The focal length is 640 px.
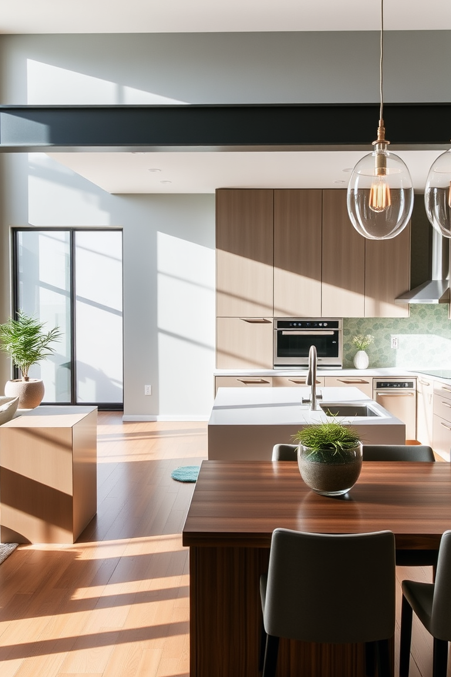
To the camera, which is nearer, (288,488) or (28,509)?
(288,488)

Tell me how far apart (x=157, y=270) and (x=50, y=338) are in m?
2.06

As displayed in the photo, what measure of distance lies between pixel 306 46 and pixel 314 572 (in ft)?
14.3

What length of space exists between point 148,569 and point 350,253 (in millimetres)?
4441

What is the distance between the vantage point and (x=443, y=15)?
4813mm

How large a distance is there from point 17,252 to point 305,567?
22.8ft

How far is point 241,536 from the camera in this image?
196cm

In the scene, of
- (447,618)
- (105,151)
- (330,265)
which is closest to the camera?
(447,618)

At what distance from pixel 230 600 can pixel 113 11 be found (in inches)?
171

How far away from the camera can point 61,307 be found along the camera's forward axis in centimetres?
830

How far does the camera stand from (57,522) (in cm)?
406

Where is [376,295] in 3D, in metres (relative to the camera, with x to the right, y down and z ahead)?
(1.67, -0.47, 7.07)

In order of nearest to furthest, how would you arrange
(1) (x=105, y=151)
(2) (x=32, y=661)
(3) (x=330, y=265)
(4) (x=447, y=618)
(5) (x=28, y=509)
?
1. (4) (x=447, y=618)
2. (2) (x=32, y=661)
3. (5) (x=28, y=509)
4. (1) (x=105, y=151)
5. (3) (x=330, y=265)

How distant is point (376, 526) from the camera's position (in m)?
2.02

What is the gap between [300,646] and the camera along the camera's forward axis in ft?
7.51

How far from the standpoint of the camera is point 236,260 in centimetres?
705

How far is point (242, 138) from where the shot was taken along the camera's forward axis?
4.64 metres

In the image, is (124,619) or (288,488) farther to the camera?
(124,619)

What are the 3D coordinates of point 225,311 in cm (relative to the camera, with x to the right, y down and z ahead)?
(0, -30, 711)

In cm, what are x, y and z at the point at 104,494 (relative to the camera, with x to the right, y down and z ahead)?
(-96, 123, 509)

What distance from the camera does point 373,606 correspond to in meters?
1.90

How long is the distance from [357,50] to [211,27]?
1163mm

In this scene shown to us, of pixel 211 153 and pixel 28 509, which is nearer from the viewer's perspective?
pixel 28 509
